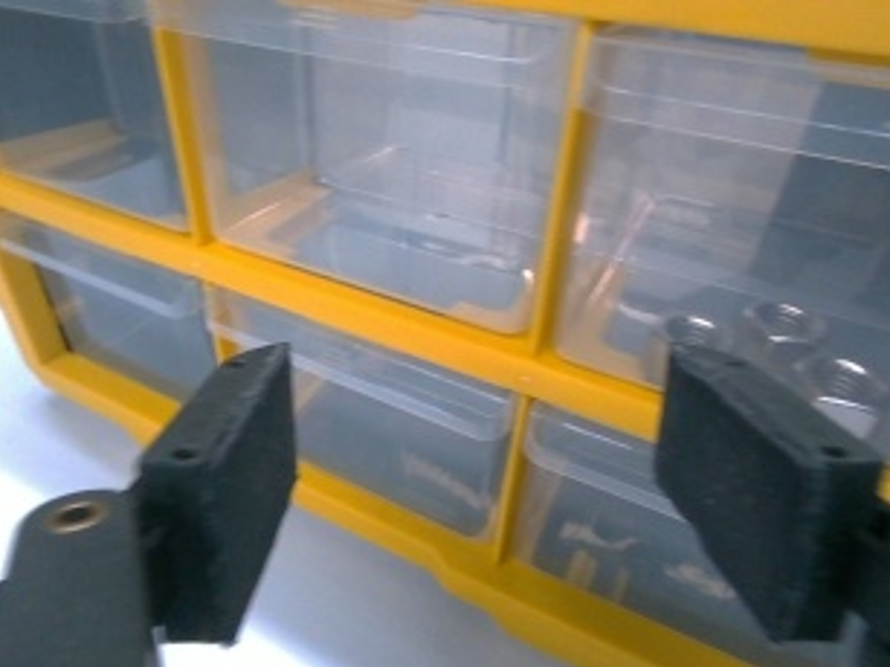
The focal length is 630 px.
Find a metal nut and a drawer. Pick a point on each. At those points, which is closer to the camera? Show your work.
Metal nut: at (850, 395), depth ≈ 13.9 cm
Drawer: at (117, 285), depth ≈ 24.1 cm
Depths: 13.9 < 24.1
Answer: metal nut
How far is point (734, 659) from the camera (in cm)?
20.0
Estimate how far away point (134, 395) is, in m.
0.295
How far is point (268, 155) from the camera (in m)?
0.187
